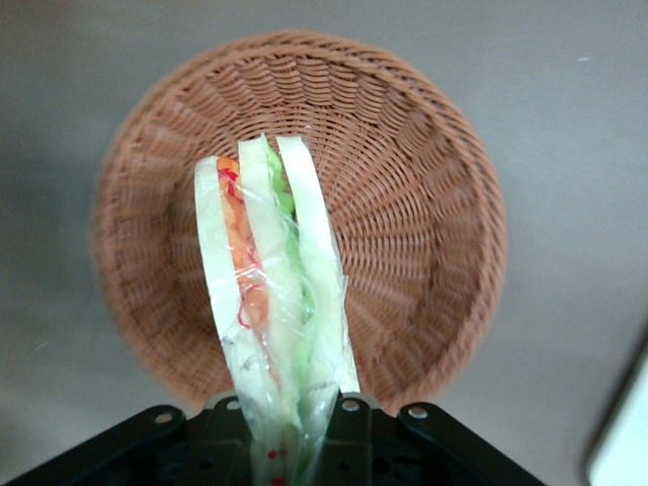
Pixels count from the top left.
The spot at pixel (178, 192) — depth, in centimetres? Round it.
around 32 cm

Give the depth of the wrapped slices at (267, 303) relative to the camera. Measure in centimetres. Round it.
around 13 cm

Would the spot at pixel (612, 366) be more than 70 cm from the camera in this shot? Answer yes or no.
no

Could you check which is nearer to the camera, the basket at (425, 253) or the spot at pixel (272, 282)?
the spot at pixel (272, 282)

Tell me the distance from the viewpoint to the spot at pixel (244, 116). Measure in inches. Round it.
around 12 in

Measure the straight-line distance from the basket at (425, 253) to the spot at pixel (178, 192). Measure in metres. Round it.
around 0.20 m

